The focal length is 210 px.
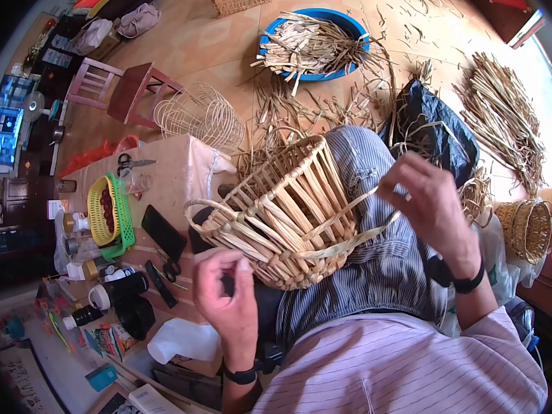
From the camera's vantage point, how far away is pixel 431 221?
0.607ft

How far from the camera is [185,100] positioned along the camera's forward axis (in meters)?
0.730

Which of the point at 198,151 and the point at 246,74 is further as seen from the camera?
the point at 246,74

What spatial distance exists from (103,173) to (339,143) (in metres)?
0.760

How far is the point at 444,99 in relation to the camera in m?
0.646

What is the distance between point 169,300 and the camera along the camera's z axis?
1.612 ft

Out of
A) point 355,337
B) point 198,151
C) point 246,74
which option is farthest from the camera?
point 246,74

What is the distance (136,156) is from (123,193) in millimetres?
119

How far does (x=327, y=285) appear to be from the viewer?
1.169 ft

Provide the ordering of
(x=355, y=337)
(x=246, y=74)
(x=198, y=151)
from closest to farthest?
1. (x=355, y=337)
2. (x=198, y=151)
3. (x=246, y=74)

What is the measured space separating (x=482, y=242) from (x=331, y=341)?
86.7 cm

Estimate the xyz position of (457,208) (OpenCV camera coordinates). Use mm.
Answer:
(210, 0, 179)

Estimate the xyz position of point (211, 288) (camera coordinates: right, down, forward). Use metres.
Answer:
(-0.075, 0.093, 0.223)

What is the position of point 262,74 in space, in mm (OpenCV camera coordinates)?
(-67, -629, 868)

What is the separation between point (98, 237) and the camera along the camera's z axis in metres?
0.500

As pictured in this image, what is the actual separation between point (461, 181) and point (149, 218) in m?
1.170

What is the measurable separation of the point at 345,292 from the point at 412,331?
0.142 metres

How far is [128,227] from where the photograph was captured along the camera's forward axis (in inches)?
20.26

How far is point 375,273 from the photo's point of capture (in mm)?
339

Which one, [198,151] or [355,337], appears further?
[198,151]

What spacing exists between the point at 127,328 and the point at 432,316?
866mm

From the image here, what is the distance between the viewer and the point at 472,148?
534 millimetres

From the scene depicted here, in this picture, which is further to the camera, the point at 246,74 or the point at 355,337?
the point at 246,74
